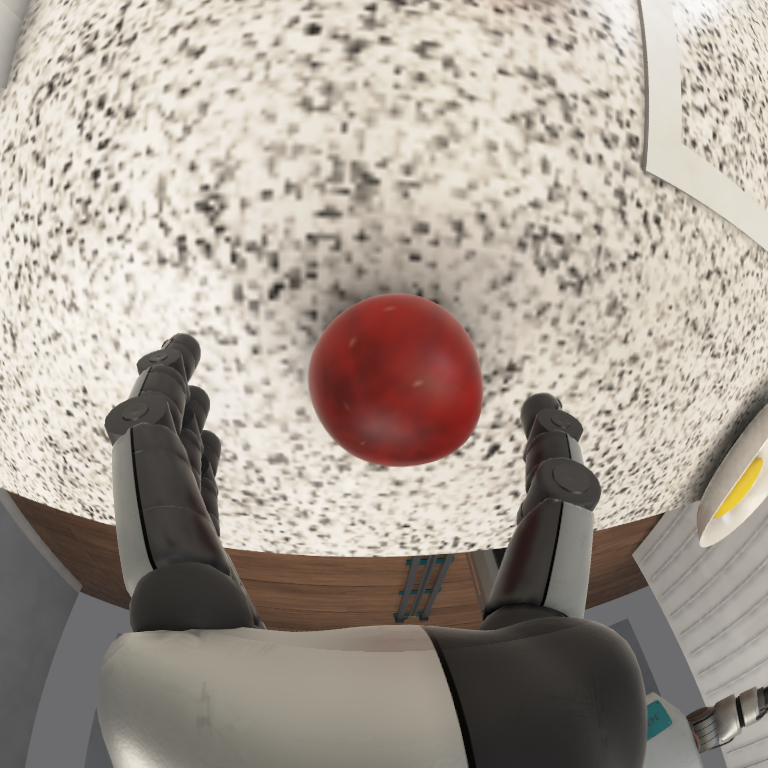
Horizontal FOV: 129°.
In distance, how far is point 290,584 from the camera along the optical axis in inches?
77.35

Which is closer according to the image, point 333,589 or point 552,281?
point 552,281

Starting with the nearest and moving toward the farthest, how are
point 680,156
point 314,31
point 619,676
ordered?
1. point 619,676
2. point 314,31
3. point 680,156

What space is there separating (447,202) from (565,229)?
67 mm

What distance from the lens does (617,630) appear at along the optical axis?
3694 mm

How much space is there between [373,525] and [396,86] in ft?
0.921

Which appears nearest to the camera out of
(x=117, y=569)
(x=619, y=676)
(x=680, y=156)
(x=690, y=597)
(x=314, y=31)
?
(x=619, y=676)

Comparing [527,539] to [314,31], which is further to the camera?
[314,31]

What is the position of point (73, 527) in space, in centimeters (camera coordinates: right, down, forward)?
(-242.5, 112.1, 170.3)

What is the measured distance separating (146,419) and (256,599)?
108.37 inches

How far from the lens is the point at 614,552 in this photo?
2.214 metres

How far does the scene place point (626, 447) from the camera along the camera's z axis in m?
0.234

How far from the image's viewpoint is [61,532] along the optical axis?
5.761ft

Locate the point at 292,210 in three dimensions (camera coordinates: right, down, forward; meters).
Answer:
(-0.042, -0.080, 0.140)

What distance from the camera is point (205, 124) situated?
11.3 centimetres

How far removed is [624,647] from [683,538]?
3.019m

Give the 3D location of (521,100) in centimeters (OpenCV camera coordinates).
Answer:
(6.7, -13.8, 11.6)

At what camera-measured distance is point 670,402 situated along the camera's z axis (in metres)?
0.215

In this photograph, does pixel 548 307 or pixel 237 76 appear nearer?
pixel 237 76

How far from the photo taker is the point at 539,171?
0.135 m

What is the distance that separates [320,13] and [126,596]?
408.4cm

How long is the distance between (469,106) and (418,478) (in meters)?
0.223

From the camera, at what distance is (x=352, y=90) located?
11.3cm
